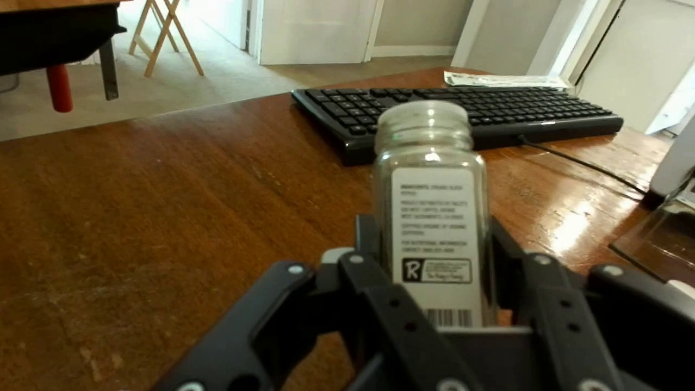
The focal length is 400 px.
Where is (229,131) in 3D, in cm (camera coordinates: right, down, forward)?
(-10.6, -5.7, 35.9)

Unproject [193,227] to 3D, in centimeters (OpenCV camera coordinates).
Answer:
(-9.8, 2.0, 25.5)

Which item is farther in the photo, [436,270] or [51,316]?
[51,316]

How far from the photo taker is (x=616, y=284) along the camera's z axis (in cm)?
11.0

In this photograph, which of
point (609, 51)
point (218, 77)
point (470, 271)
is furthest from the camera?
point (609, 51)

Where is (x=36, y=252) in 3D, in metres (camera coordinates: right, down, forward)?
(-0.168, 0.031, 0.218)

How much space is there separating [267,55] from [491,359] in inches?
113.82

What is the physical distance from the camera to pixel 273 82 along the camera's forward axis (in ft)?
8.287

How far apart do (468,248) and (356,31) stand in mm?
3144

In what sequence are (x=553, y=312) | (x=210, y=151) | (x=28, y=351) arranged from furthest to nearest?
(x=210, y=151), (x=28, y=351), (x=553, y=312)

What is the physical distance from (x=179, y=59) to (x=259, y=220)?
102.72 inches

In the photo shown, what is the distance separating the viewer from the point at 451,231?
0.144m

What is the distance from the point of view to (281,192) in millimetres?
302

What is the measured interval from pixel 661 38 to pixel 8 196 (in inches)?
129.89

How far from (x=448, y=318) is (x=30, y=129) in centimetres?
201.6

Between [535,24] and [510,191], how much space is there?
204.3 cm

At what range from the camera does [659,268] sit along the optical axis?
0.316 metres

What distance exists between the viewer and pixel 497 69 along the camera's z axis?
223.7 cm

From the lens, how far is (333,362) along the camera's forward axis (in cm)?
19.9

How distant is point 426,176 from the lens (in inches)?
5.91

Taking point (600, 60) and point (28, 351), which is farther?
point (600, 60)

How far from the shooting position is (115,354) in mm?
182
